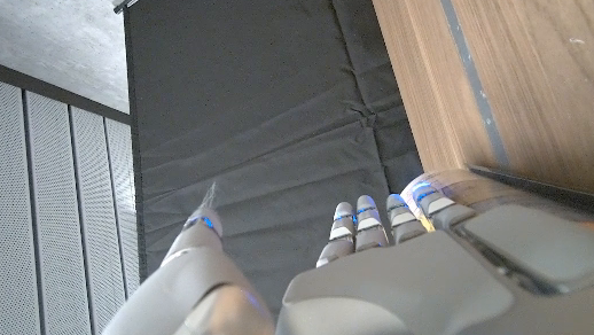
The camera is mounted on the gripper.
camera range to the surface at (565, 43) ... 14 centimeters
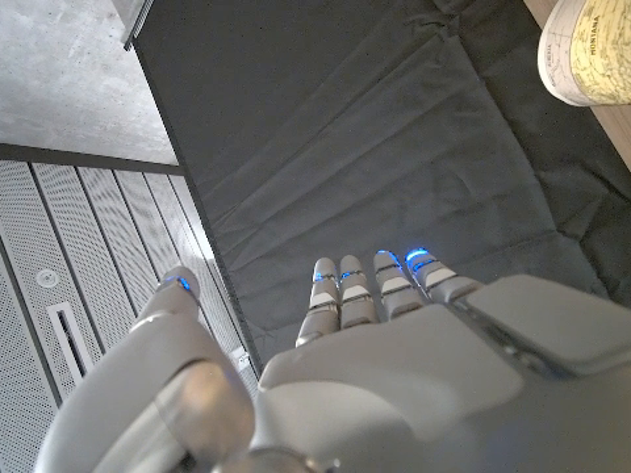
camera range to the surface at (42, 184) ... 119 centimeters
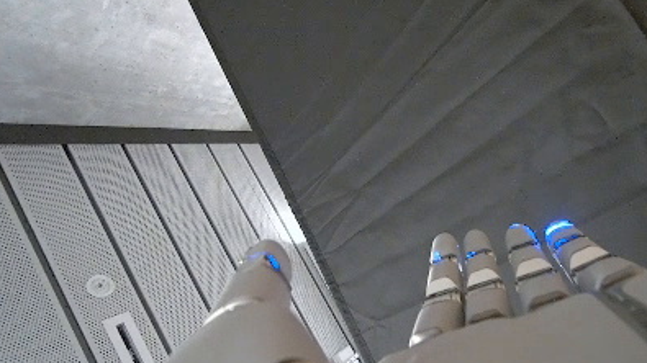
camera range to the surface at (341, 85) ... 87 centimeters
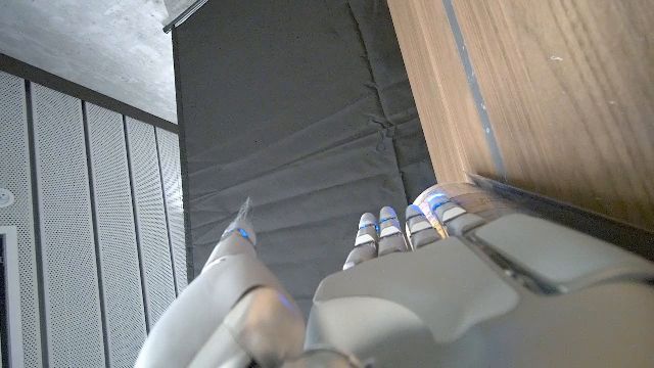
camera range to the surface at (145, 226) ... 140 centimeters
